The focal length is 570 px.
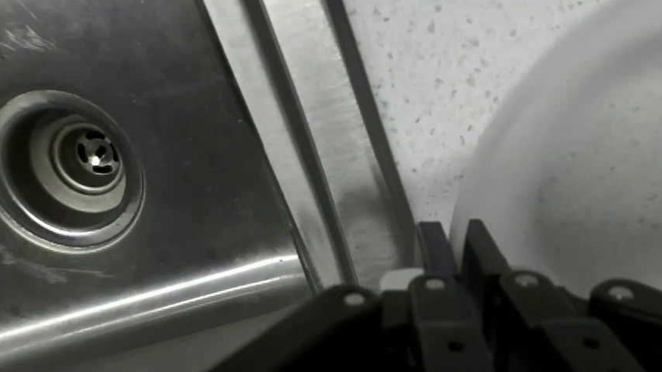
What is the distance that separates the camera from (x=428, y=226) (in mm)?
162

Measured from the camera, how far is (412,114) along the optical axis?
0.747 feet

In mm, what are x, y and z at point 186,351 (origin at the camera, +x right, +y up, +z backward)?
(-96, -110, -379)

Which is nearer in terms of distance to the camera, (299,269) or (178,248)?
(299,269)

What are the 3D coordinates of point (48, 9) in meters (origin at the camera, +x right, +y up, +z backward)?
(-0.173, 0.108, -0.359)

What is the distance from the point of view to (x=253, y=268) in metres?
0.390

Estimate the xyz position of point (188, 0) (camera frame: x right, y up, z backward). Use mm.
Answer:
(-85, 111, -347)

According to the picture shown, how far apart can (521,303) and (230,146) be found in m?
0.283

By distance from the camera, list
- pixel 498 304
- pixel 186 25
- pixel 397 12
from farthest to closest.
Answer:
pixel 186 25
pixel 397 12
pixel 498 304

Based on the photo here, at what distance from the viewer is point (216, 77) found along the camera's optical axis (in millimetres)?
361

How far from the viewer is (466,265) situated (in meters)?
0.162

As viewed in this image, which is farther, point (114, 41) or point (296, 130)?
point (114, 41)

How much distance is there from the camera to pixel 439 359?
9.4 cm

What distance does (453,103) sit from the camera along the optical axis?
0.739 feet

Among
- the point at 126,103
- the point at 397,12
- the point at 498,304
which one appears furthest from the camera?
the point at 126,103

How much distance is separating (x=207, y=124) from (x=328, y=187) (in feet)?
0.521

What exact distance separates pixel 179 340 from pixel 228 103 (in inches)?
6.46

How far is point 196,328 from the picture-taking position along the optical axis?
38.8cm

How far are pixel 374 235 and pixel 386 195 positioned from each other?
1.9 cm

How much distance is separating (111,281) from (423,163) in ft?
0.910

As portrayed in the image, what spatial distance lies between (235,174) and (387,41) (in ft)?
0.626

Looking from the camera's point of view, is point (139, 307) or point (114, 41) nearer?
point (114, 41)

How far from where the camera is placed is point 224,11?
8.81 inches
